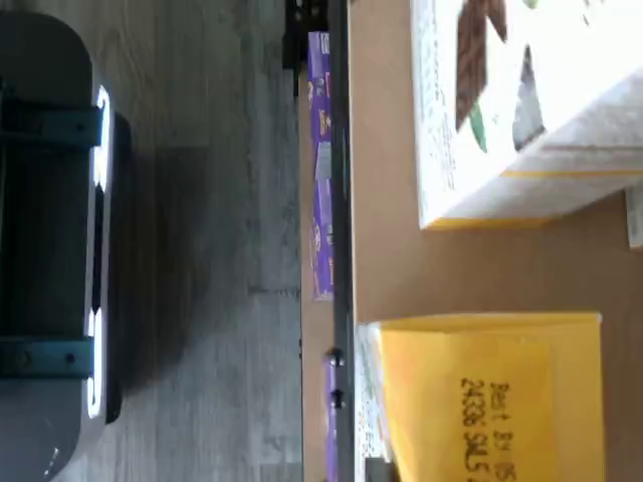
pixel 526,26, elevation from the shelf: 12.7 centimeters
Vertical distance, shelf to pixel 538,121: 12.7 centimeters
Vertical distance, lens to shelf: 25.8 centimeters
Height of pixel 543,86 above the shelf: 13.2 centimeters
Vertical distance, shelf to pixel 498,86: 10.7 centimeters
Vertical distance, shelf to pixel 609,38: 15.9 centimeters
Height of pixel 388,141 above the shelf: 0.0 centimeters
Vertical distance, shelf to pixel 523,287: 0.0 centimeters
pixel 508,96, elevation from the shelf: 11.2 centimeters
